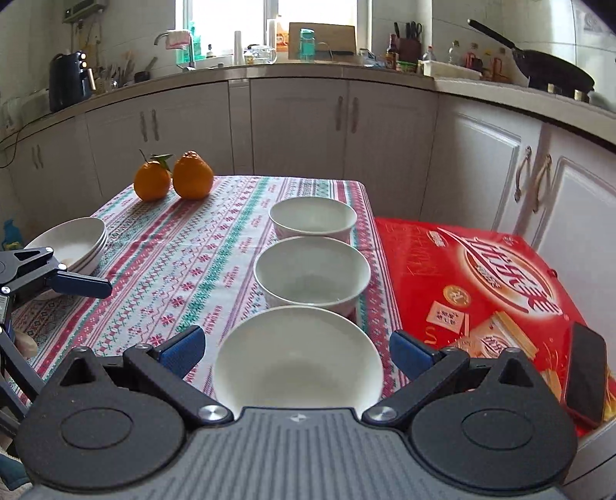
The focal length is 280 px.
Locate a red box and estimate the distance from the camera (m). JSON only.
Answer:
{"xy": [474, 277], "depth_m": 0.353}

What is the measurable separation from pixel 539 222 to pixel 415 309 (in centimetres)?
48.1

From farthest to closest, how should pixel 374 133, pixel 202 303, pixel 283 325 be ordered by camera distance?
pixel 374 133 → pixel 202 303 → pixel 283 325

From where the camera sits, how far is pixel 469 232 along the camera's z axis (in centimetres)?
45.4

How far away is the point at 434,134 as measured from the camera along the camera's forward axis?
1018 millimetres

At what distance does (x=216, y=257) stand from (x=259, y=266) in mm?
121

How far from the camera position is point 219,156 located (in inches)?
44.06

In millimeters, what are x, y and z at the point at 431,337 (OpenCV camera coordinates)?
(142, 79, 276)

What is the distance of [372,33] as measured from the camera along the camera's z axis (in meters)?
1.14

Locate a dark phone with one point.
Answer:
(585, 375)

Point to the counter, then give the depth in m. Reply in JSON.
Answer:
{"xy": [200, 246], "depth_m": 0.388}

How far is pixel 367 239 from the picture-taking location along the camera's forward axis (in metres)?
0.41

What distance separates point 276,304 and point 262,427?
18.8 centimetres

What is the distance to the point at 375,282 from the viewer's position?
32.5 cm

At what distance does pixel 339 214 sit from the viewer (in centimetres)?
38.1

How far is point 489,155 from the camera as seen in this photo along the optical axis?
2.139 feet

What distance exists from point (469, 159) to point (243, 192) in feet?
2.38

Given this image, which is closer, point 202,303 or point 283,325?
point 283,325

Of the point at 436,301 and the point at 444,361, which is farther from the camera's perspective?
the point at 436,301

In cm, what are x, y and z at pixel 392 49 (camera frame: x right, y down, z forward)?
(48.8, -110.6, 111.5)
